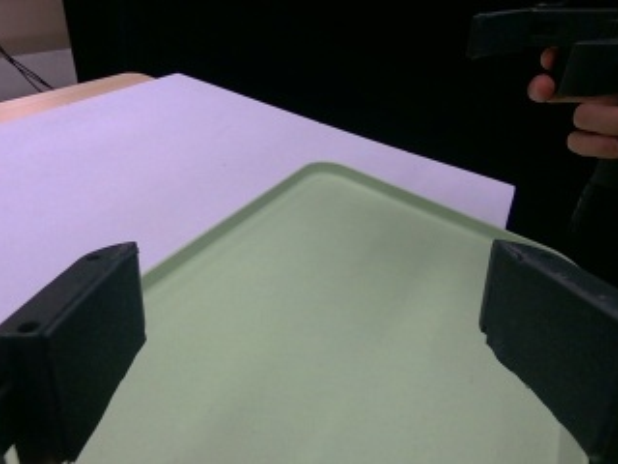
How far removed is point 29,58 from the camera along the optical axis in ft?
5.171

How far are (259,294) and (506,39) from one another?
0.232 metres

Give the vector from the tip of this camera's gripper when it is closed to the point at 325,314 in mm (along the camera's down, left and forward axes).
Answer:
(50, -9, 181)

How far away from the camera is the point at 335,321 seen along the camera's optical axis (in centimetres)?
29.1

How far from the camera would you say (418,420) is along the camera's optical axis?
24.2 cm

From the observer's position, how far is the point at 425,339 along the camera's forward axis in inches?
11.56

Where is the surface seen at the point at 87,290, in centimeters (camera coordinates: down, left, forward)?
(1.0, 3.7, 6.8)

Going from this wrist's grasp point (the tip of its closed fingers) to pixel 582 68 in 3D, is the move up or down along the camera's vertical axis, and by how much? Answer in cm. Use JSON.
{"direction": "up", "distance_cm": 8.3}

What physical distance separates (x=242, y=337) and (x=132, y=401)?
0.074 metres

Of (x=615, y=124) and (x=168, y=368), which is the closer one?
(x=168, y=368)

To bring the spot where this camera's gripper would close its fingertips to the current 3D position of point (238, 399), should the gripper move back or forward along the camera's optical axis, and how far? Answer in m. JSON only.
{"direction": "forward", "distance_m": 0.116}

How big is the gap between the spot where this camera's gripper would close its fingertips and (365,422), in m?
0.158

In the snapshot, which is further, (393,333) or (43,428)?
(393,333)

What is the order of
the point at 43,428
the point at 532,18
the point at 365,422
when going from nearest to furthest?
the point at 43,428, the point at 365,422, the point at 532,18

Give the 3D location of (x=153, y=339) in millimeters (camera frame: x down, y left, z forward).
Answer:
(65, 95, 249)

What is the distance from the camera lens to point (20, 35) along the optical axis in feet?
4.978

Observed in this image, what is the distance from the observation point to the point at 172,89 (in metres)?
0.602

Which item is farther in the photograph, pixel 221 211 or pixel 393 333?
pixel 221 211

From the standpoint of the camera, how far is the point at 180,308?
273mm

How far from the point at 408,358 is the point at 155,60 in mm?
1275

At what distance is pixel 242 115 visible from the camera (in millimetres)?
566

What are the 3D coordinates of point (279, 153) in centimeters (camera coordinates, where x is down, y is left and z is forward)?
(-9.2, 3.6, 49.2)

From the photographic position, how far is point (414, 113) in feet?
3.272

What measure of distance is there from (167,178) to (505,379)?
330 millimetres

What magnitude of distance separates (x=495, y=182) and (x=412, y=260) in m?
0.232

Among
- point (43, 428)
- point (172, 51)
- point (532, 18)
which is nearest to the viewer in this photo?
point (43, 428)
